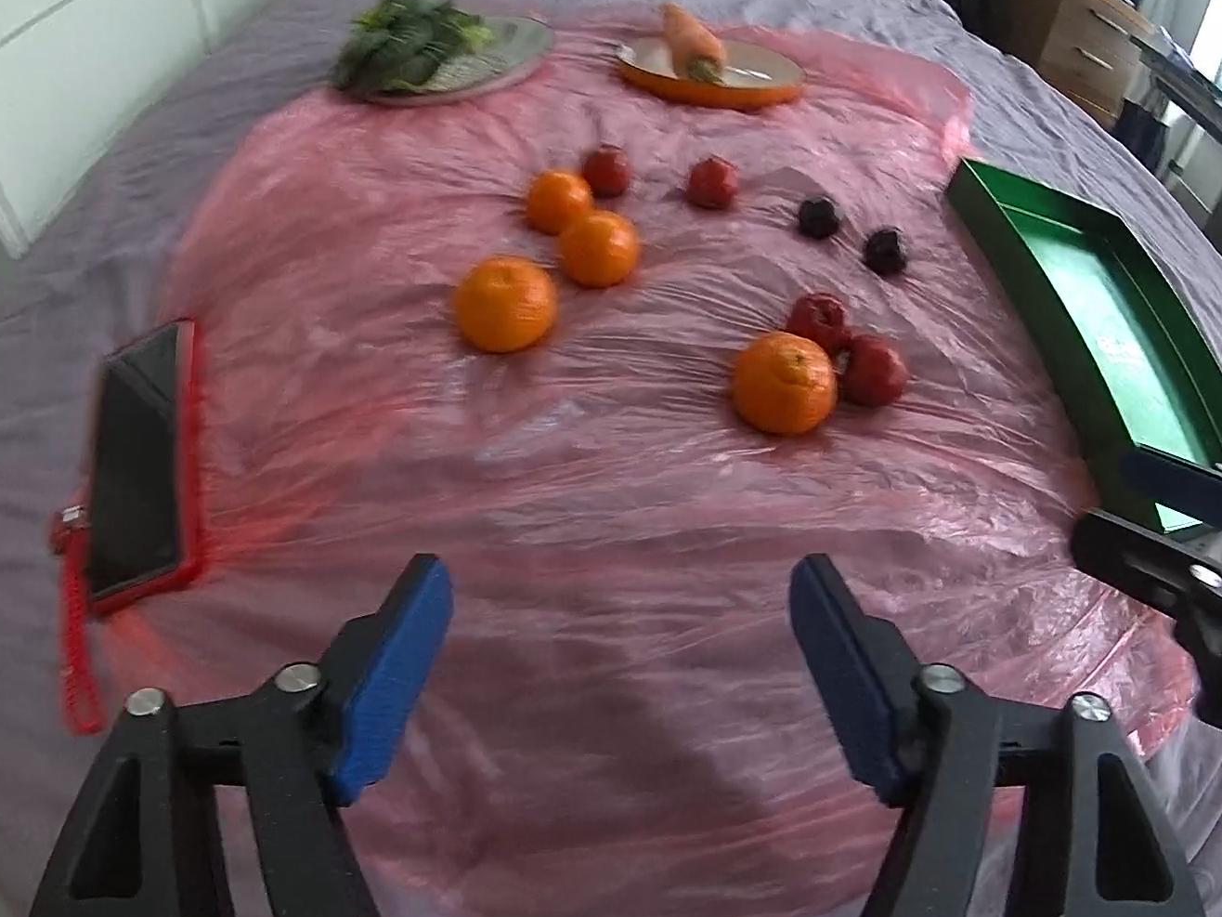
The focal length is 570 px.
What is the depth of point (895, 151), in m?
0.38
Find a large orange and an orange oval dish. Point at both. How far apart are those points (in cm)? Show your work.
Large orange: at (786, 386), depth ≈ 22.3 cm
Orange oval dish: at (760, 76), depth ≈ 44.6 cm
Offset across the image ≈ 30.4 cm
Depth offset = 44.6 − 22.3 = 22.3 cm
Total distance = √(offset across the image² + depth offset²) = √(30.4² + 22.3²) = 37.7 cm
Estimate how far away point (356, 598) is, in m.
0.18
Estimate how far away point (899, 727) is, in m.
0.06
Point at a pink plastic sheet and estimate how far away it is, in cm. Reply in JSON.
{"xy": [620, 764], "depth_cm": 15.7}
